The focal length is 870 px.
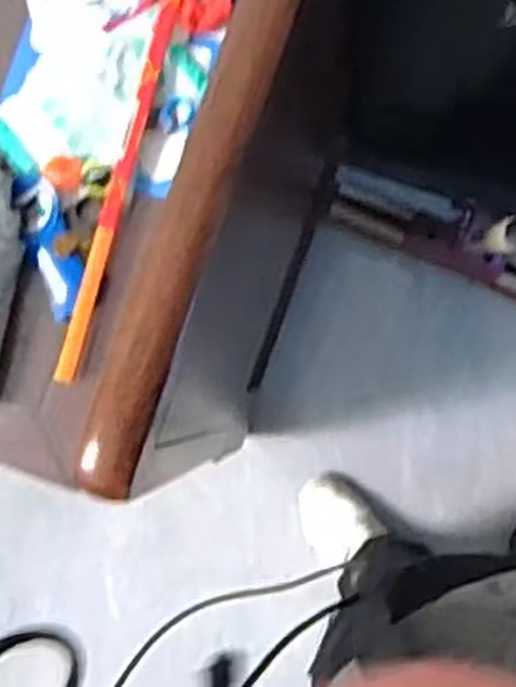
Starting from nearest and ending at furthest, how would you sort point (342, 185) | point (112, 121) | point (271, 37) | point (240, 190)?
1. point (271, 37)
2. point (112, 121)
3. point (240, 190)
4. point (342, 185)

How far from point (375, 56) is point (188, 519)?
0.713 meters

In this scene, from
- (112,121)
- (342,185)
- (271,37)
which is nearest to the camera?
(271,37)

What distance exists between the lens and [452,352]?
1258 millimetres

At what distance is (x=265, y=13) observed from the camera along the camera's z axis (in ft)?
1.827

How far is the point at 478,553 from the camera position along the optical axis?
1269 mm

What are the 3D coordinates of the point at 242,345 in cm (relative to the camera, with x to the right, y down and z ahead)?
(-1.8, 0.1, 103.9)

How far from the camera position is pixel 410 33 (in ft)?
3.633

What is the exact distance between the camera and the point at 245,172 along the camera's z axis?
3.264 ft

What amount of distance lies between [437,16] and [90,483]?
811 mm

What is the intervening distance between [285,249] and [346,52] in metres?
0.277

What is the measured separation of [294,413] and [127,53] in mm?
741

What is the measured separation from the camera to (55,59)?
0.624 meters

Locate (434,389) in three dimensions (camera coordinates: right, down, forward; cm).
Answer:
(25.9, 6.7, 127.0)

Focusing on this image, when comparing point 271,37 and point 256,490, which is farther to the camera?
point 256,490

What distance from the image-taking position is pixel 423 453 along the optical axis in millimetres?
1280

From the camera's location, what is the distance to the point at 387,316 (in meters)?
1.258

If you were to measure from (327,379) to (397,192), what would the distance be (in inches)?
11.38

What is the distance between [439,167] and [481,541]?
0.544 meters

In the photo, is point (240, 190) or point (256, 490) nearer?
point (240, 190)

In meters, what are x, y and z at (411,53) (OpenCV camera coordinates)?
(0.203, -0.382, 1.124)

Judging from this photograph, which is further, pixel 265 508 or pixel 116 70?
pixel 265 508

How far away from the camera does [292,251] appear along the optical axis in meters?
1.086
